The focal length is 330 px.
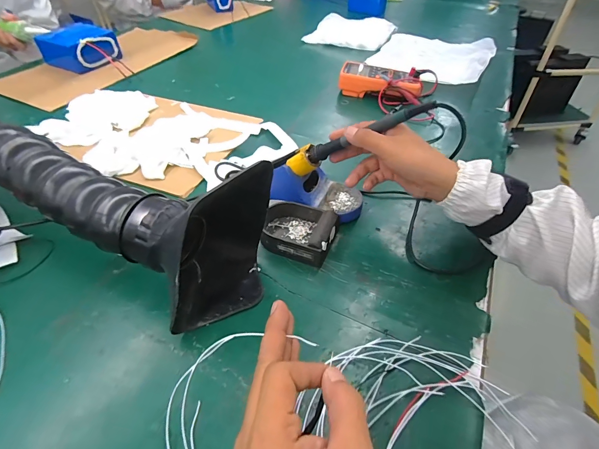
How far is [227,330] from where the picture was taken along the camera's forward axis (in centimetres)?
35.9

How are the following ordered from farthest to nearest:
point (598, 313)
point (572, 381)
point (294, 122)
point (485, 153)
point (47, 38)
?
point (572, 381) → point (47, 38) → point (294, 122) → point (485, 153) → point (598, 313)

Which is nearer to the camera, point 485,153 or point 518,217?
point 518,217

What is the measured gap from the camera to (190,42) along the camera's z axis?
3.127 feet

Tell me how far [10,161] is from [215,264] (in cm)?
25.5

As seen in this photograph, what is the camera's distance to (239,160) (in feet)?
1.847

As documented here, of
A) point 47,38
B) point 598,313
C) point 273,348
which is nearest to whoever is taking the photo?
point 273,348

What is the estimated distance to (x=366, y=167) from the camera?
428mm

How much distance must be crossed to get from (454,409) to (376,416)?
70 millimetres

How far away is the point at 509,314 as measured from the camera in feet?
3.964

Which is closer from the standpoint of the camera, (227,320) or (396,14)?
(227,320)

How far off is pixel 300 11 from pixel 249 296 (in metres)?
1.278

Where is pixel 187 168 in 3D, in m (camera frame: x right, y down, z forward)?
(-0.189, -0.096, 0.551)

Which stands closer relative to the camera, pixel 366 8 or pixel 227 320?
pixel 227 320

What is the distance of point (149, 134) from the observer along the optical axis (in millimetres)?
597

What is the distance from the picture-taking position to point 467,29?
1118 millimetres

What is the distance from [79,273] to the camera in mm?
412

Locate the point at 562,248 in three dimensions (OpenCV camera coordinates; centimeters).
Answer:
(28.2, 2.5, 35.2)

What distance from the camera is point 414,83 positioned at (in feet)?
2.333

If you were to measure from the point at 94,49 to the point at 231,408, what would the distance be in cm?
90.2

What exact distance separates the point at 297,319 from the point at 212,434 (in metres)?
0.132

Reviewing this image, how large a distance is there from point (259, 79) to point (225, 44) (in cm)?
29.5

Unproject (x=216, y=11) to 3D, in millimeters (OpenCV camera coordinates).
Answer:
(-307, -792, 1191)
